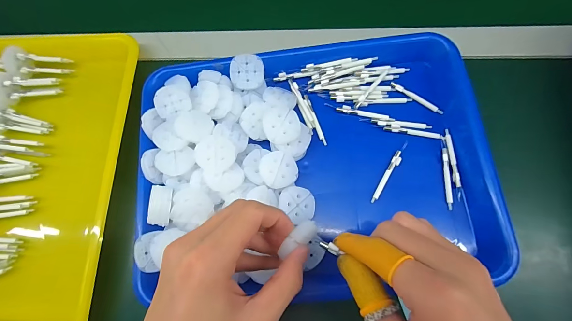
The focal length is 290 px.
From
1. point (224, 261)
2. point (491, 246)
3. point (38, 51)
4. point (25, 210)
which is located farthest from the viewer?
point (38, 51)

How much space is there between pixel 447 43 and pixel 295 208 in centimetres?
22.5

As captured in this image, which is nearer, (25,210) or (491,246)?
(491,246)

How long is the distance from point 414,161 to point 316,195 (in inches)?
3.96

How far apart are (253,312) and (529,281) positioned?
0.251 m

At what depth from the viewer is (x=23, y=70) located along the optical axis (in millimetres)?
332

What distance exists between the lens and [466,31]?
357 mm

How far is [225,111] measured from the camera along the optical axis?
0.290m

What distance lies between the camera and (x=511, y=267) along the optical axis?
238mm

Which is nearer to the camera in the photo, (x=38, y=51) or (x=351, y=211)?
(x=351, y=211)

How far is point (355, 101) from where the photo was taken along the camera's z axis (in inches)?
12.01

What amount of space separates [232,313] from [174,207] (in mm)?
120

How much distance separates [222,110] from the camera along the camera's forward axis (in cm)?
29.0

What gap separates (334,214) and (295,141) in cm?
8.1

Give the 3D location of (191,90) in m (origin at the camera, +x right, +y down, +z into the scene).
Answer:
(-0.099, -0.074, 0.302)

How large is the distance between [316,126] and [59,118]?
0.293 metres

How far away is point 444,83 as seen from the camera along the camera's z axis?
0.303 metres

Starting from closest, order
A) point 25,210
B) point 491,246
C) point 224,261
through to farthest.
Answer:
point 224,261 < point 491,246 < point 25,210

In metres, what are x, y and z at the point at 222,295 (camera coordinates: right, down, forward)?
(-0.035, 0.075, 0.158)

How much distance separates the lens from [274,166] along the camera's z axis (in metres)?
0.269

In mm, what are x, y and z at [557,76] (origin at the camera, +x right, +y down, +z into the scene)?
(281, -87, 310)

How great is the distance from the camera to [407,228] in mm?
192

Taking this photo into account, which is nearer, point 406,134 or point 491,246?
point 491,246
